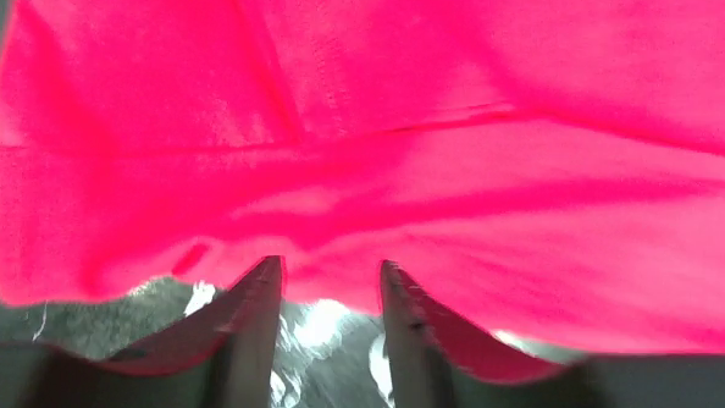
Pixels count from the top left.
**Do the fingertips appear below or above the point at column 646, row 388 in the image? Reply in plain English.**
In the image, the fingertips are above the point at column 646, row 388.

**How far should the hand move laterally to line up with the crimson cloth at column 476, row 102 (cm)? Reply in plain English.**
The left/right displacement of the crimson cloth at column 476, row 102 relative to the tool tip is 5.9 centimetres right.

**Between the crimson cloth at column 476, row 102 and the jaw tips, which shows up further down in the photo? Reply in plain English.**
In the photo, the jaw tips appear further down.

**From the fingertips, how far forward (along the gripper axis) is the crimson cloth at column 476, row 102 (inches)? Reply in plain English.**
The gripper's remaining advance to be level with the crimson cloth at column 476, row 102 is 3.2 inches.

